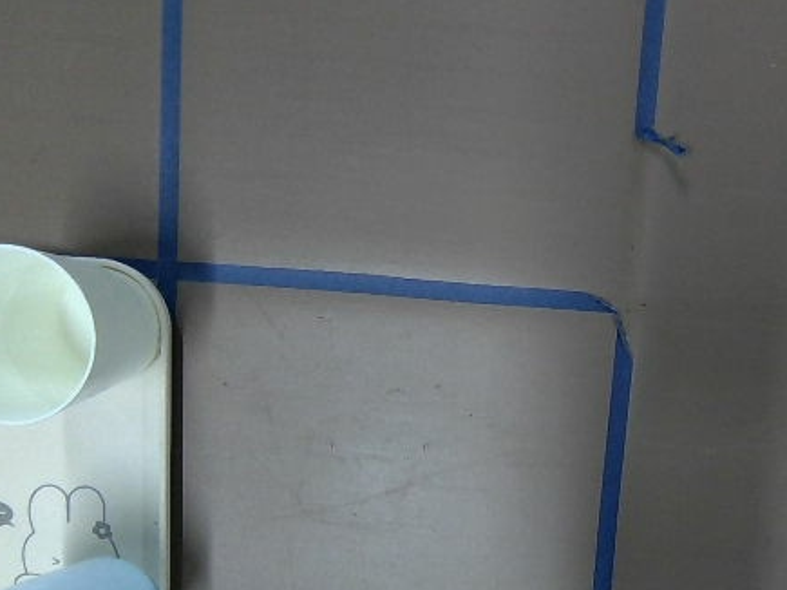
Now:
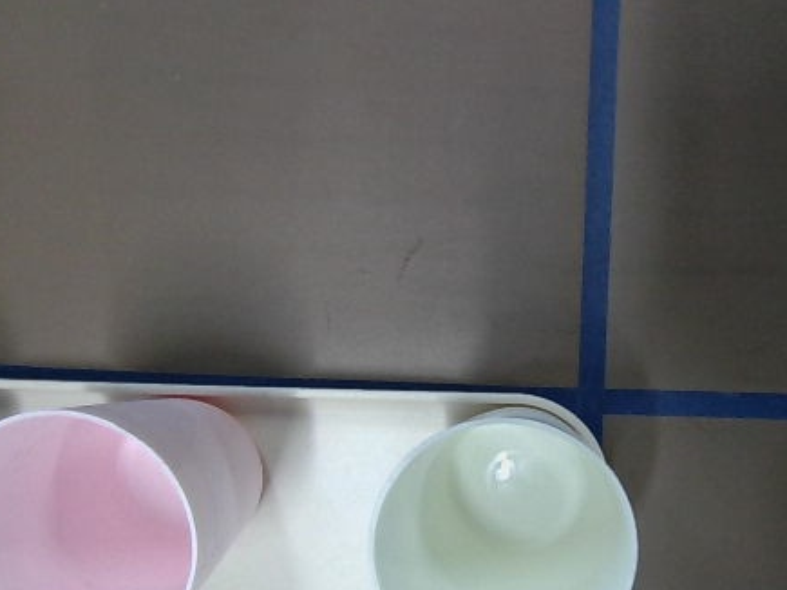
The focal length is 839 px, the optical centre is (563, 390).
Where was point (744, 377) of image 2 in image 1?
[276, 257]
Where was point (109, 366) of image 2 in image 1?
out of view
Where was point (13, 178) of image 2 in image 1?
out of view
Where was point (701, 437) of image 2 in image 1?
[246, 300]
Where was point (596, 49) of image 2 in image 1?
[165, 15]
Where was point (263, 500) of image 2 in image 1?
out of view
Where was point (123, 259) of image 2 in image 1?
out of view
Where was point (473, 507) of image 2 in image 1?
[80, 345]
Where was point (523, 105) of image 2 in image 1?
[114, 53]
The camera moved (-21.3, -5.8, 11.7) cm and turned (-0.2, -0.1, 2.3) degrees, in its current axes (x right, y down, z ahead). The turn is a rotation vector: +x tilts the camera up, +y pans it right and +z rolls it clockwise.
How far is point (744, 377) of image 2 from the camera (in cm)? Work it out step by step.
In image 1: (276, 257)
Lens distortion: small
Without the rotation = (276, 257) rotated by (0.2, 0.1, -2.3) degrees = (272, 266)
Shift in x = 272 - 744 = -472 px
Pixels from centre = 272 - 563 = -291 px
Depth = (focal length * move right - pixels from centre * move ahead) / shift = (839 * (-21.3) - (-291) * 11.7) / (-472) = (-17870.7 - (-3404.7)) / (-472) = -14466 / (-472) = 30.6 cm
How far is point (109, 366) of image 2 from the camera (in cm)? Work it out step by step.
In image 1: out of view, so can't triangulate
Depth: about 30.9 cm
